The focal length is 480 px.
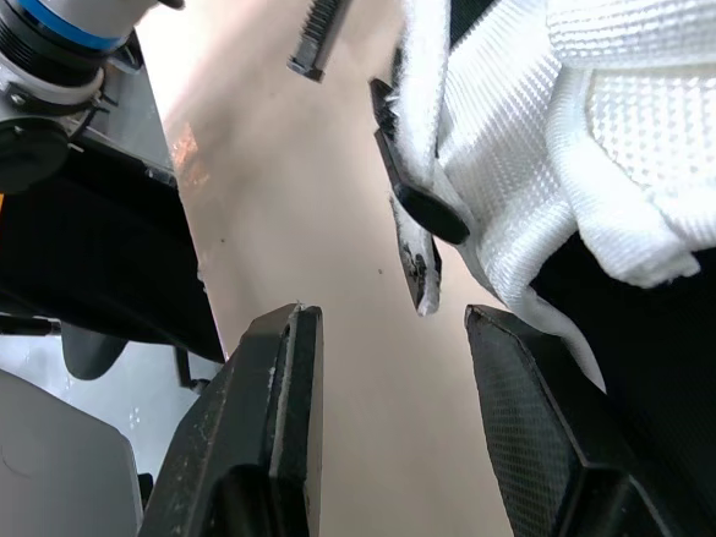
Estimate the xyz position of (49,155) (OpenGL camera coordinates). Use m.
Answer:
(-0.182, 0.066, -0.276)

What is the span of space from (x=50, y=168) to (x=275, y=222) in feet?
0.54

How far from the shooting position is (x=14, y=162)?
0.26 m

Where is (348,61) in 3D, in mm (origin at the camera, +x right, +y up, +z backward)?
(-5, 95, -220)

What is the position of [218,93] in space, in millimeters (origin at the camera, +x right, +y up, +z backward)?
(-86, 107, -292)

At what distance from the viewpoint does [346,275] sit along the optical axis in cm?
18.9

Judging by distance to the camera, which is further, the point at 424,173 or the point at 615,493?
the point at 424,173

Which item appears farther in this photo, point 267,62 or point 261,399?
point 267,62

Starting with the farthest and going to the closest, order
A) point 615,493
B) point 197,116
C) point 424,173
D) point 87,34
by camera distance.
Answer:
point 197,116
point 87,34
point 424,173
point 615,493

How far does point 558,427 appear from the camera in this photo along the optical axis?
2.40 inches

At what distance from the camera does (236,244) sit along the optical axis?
24.0 centimetres

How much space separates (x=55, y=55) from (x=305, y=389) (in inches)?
9.67

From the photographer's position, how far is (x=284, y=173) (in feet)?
0.76

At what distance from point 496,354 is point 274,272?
0.487ft

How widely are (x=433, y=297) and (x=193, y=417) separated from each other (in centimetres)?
5.3

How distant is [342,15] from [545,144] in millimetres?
132

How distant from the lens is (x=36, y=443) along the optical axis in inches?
7.79

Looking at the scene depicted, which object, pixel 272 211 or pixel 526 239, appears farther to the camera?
pixel 272 211

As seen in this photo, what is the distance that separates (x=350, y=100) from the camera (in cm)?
21.4

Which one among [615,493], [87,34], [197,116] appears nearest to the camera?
[615,493]

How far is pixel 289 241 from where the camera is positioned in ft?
0.71

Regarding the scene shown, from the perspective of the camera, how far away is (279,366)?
0.07m

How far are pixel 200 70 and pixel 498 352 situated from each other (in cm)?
30.5
